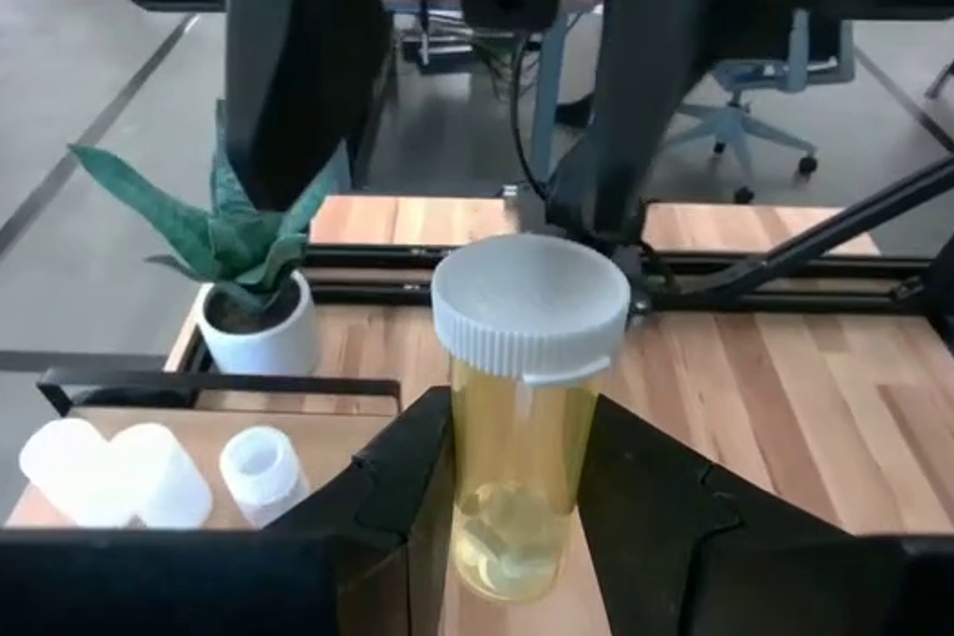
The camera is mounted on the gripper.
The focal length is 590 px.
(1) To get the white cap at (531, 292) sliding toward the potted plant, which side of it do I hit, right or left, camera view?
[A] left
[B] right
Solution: B
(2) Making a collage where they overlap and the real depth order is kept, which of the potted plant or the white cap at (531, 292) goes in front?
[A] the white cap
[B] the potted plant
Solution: A
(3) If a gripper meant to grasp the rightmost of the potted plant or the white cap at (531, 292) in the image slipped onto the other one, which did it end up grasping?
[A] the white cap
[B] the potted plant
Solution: B
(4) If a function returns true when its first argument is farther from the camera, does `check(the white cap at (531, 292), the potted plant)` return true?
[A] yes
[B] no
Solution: B
